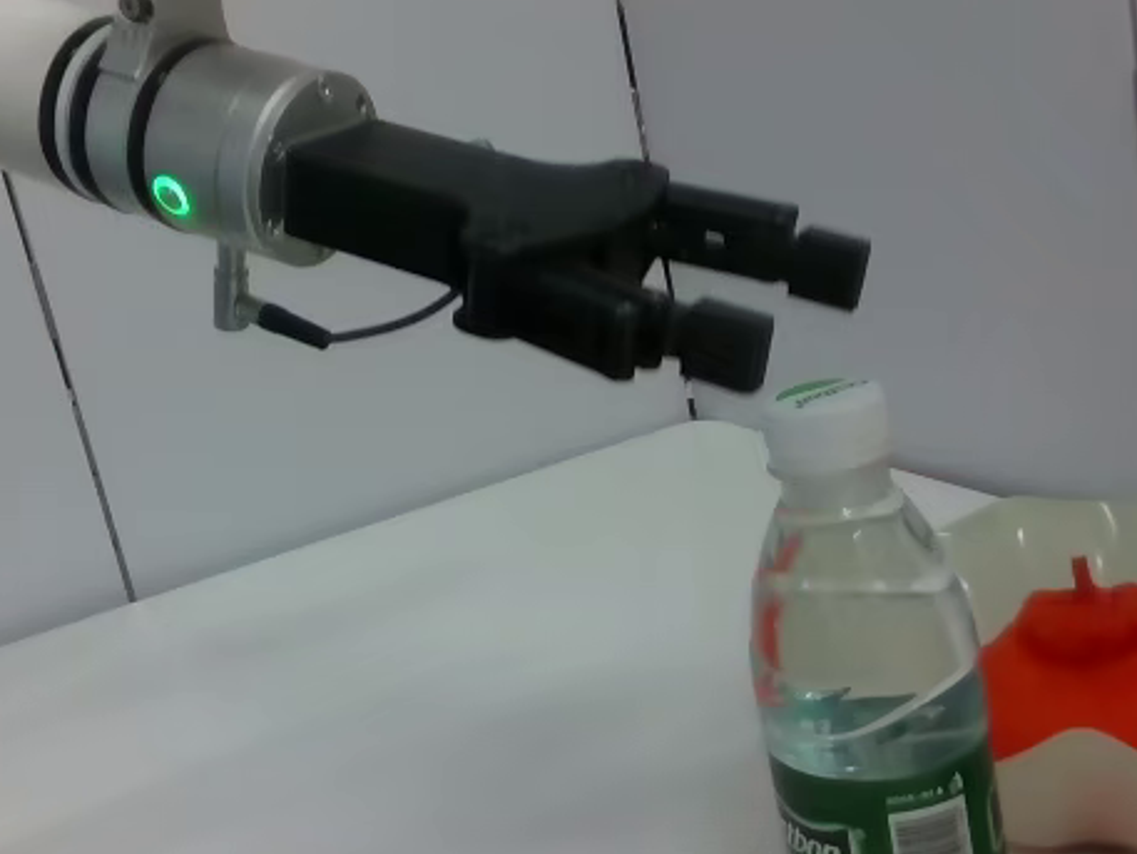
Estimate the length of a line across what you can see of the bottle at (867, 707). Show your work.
True size ~ 5.7 cm
Endpoints: (765, 722), (984, 692)
Apparent size = sqrt((984 - 765)**2 + (722 - 692)**2) = 221 px
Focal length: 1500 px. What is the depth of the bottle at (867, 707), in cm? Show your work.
Depth = focal length * true size / apparent size = 1500 * 5.7 / 221 = 38.7 cm
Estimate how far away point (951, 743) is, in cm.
39.4
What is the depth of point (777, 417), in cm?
38.9
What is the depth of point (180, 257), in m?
0.907
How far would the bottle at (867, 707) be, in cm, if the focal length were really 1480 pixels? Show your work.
Depth = focal length * true size / apparent size = 1480 * 5.7 / 221 = 38.2 cm
